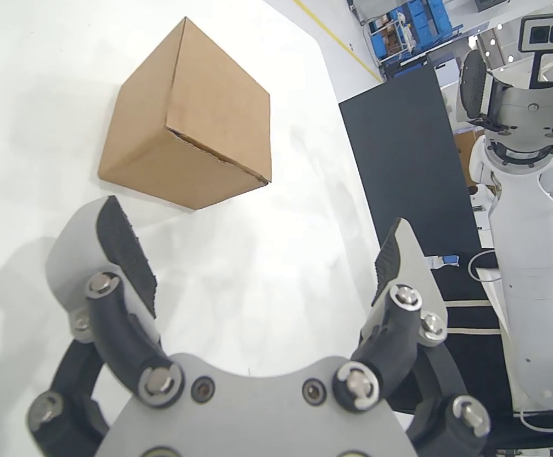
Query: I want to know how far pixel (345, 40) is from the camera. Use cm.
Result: Around 394.3 cm.
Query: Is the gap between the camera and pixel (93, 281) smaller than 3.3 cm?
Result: No.
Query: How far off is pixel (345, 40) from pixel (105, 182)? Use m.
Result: Around 4.941 m.
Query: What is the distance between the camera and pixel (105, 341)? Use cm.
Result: Around 6.4 cm.
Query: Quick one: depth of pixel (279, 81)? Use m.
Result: Around 0.398 m.
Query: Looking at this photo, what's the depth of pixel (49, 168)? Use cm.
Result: Around 14.1 cm.
